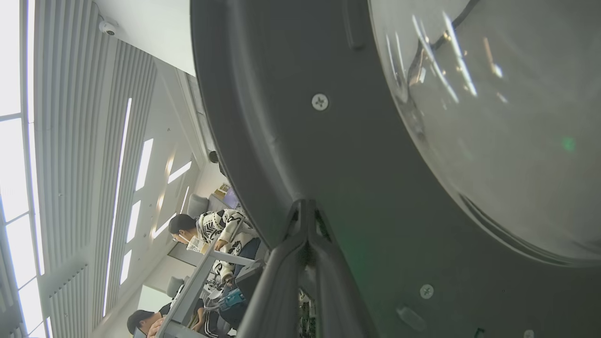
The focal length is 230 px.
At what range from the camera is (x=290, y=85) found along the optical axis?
0.104 m

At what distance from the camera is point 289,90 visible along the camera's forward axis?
0.104 meters
